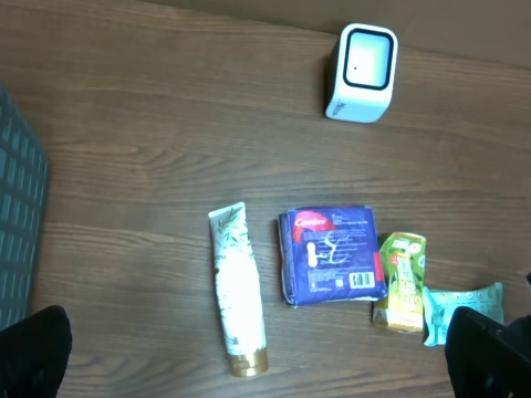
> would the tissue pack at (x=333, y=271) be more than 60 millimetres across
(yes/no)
Yes
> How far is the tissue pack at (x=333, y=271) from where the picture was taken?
~457 millimetres
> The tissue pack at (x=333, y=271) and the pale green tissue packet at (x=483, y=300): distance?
~261 millimetres
